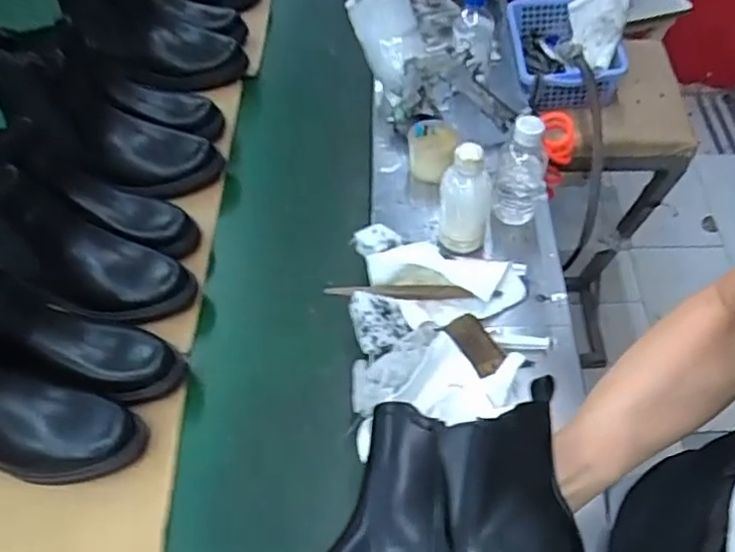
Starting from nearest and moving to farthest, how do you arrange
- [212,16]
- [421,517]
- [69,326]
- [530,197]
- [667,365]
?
[421,517] < [667,365] < [69,326] < [530,197] < [212,16]

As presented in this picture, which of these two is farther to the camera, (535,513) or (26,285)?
(26,285)

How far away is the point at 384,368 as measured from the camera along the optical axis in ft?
1.99

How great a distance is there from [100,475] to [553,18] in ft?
3.32

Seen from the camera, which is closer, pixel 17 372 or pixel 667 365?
pixel 667 365

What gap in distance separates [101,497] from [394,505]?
39.9 cm

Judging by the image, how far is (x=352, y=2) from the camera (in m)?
0.91

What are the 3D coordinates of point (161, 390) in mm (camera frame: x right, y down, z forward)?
(-211, 126, 687)

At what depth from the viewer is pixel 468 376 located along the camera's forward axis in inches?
23.69

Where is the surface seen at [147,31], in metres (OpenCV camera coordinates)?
(-0.313, -0.349, 1.069)

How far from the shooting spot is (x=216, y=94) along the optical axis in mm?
1037

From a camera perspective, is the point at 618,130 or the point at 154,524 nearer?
the point at 154,524

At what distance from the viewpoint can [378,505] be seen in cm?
34.2

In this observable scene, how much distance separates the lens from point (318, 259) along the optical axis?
2.947 ft

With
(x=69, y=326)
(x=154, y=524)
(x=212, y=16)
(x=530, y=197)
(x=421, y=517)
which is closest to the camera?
(x=421, y=517)

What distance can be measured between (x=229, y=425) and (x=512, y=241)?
41.0 centimetres

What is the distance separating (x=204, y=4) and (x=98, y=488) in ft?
2.75

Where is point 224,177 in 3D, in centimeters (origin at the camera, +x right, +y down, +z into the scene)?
(-18.7, -12.6, 93.6)

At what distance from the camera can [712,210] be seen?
1.99 m

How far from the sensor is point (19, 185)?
0.74m

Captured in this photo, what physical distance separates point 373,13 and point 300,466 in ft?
1.98

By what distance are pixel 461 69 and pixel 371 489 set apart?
2.281 ft

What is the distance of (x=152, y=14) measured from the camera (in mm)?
1081
